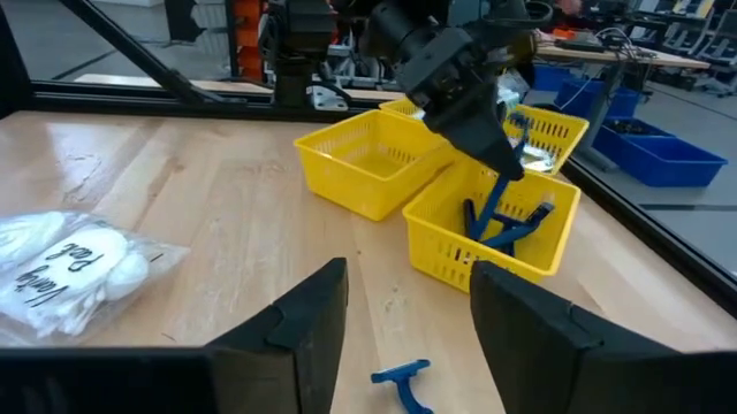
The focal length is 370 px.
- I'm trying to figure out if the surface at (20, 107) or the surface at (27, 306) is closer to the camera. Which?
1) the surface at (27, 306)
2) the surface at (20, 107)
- 1
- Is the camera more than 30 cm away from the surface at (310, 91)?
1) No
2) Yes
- 2
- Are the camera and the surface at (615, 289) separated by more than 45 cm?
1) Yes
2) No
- 2
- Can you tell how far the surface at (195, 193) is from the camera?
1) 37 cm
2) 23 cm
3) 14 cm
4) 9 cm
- 1
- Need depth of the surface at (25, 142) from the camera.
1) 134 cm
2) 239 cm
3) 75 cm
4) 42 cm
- 4
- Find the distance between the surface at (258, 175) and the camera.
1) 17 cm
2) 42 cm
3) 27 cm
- 2
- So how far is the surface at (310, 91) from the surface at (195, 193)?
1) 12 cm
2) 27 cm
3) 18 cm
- 2
